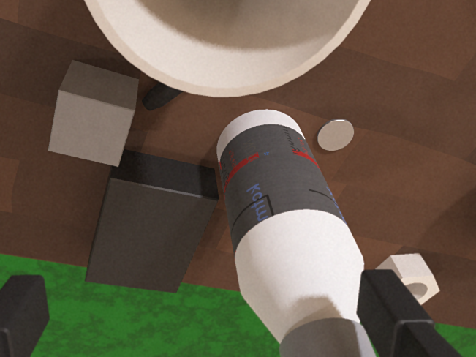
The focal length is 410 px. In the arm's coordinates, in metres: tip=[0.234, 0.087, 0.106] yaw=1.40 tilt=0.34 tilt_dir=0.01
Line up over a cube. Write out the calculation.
Cube: pixel (93, 113)
Where the gripper would land: (187, 103)
Error right in the picture ≈ -0.041 m
Error up in the picture ≈ 0.014 m (measured in the arm's xy plane; from this camera angle, the point appears below the landing spot)
Picture right, in the arm's axes = (cos(yaw), sin(yaw)) = (cos(1.40), sin(1.40)) = (0.170, 0.985)
Picture up, in the arm's axes = (-sin(yaw), cos(yaw)) = (-0.985, 0.170)
Move = error right × picture right + error up × picture up = -0.041 × (0.170, 0.985) + 0.014 × (-0.985, 0.170) = (-0.021, -0.038) m
Target = tip + move = (0.234, 0.087) + (-0.021, -0.038) = (0.213, 0.049) m
Distance to move = √((-0.021)² + (-0.038)²) = 0.043 m
Lined up before moving (within 0.02 m)? 0.043 ≥ 0.02, so no
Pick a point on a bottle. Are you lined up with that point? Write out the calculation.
Bottle: pixel (290, 238)
Where the gripper would land: (187, 103)
Error right in the picture ≈ 0.034 m
Error up in the picture ≈ -0.006 m
Picture right, in the arm's axes = (cos(yaw), sin(yaw)) = (cos(1.40), sin(1.40)) = (0.170, 0.985)
Picture up, in the arm's axes = (-sin(yaw), cos(yaw)) = (-0.985, 0.170)
Move = error right × picture right + error up × picture up = 0.034 × (0.170, 0.985) + (-0.006) × (-0.985, 0.170) = (0.012, 0.032) m
Target = tip + move = (0.234, 0.087) + (0.012, 0.032) = (0.246, 0.119) m
Distance to move = √(0.012² + 0.032²) = 0.034 m
Lined up (within 0.02 m)? 0.034 ≥ 0.02, so no
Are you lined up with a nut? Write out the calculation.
Nut: pixel (412, 273)
Where the gripper would land: (187, 103)
Error right in the picture ≈ 0.155 m
Error up in the picture ≈ -0.134 m
Picture right, in the arm's axes = (cos(yaw), sin(yaw)) = (cos(1.40), sin(1.40)) = (0.170, 0.985)
Picture up, in the arm's axes = (-sin(yaw), cos(yaw)) = (-0.985, 0.170)
Move = error right × picture right + error up × picture up = 0.155 × (0.170, 0.985) + (-0.134) × (-0.985, 0.170) = (0.158, 0.130) m
Target = tip + move = (0.234, 0.087) + (0.158, 0.130) = (0.392, 0.217) m
Distance to move = √(0.158² + 0.130²) = 0.205 m
Lined up (within 0.02 m)? 0.205 ≥ 0.02, so no
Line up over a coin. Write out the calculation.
Coin: pixel (335, 134)
Where the gripper would land: (187, 103)
Error right in the picture ≈ 0.083 m
Error up in the picture ≈ -0.022 m
Picture right, in the arm's axes = (cos(yaw), sin(yaw)) = (cos(1.40), sin(1.40)) = (0.170, 0.985)
Picture up, in the arm's axes = (-sin(yaw), cos(yaw)) = (-0.985, 0.170)
Move = error right × picture right + error up × picture up = 0.083 × (0.170, 0.985) + (-0.022) × (-0.985, 0.170) = (0.036, 0.078) m
Target = tip + move = (0.234, 0.087) + (0.036, 0.078) = (0.270, 0.165) m
Distance to move = √(0.036² + 0.078²) = 0.086 m
Lined up before moving (within 0.02 m)? 0.086 ≥ 0.02, so no
